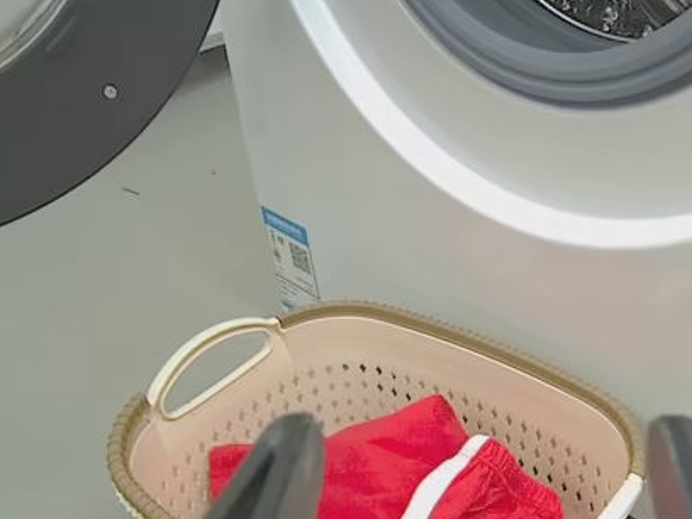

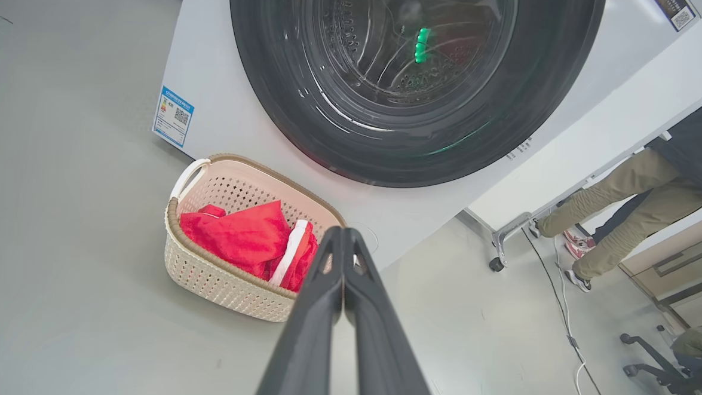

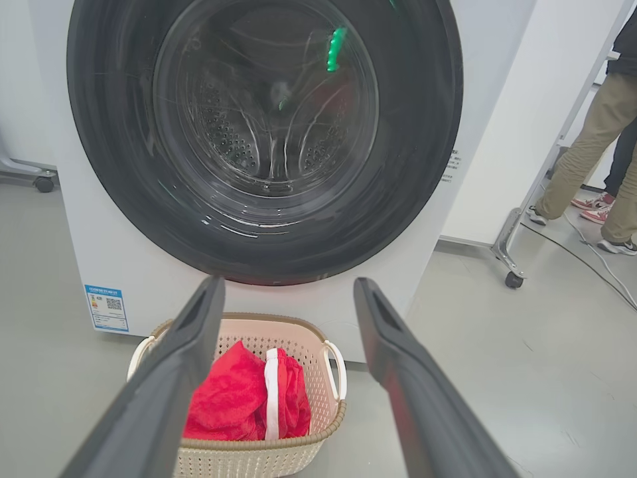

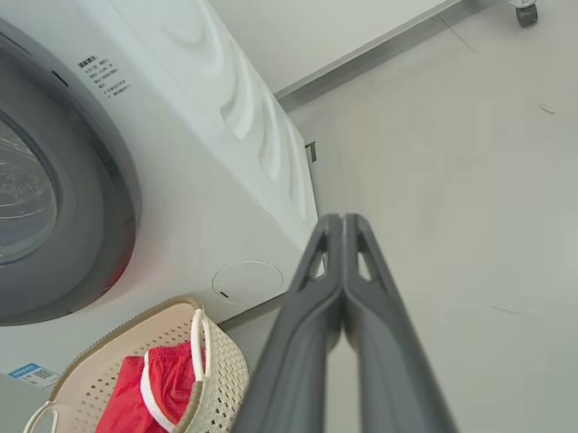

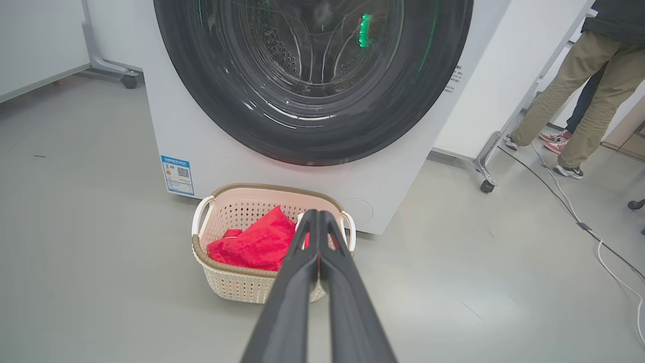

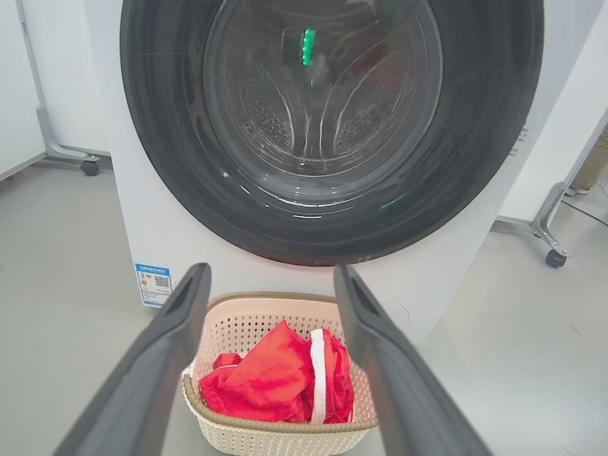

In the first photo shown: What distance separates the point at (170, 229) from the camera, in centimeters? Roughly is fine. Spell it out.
One hundred one centimetres.
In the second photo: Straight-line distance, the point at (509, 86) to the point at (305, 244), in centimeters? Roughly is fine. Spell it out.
Thirty-seven centimetres.
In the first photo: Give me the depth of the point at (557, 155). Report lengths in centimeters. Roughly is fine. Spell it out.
Forty-eight centimetres.
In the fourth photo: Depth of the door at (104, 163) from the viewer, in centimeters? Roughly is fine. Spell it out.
Forty-five centimetres.
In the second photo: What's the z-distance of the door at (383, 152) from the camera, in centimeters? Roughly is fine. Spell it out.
Forty-six centimetres.
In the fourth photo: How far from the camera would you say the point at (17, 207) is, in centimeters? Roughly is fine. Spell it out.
Fifty-seven centimetres.
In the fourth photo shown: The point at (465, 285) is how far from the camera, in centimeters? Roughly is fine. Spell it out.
Fifty-three centimetres.
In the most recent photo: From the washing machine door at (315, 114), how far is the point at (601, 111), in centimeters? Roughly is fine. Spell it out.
Eighty-six centimetres.
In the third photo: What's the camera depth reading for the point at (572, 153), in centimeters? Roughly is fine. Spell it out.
One hundred fifty-five centimetres.
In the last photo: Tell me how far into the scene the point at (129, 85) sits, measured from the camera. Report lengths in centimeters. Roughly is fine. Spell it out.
Thirty-five centimetres.
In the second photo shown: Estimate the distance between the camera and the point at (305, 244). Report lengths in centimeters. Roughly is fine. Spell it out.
Forty-six centimetres.
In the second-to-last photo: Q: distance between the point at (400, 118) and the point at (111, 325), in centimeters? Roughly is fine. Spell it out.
Fifty-five centimetres.
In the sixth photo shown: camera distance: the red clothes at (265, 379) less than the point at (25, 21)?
Yes.
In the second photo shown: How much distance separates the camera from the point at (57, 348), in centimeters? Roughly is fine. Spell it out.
Twenty-nine centimetres.
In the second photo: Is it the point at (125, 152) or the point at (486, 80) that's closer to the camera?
The point at (486, 80).
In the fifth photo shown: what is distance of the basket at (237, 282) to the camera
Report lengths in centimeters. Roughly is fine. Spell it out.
Thirty-eight centimetres.
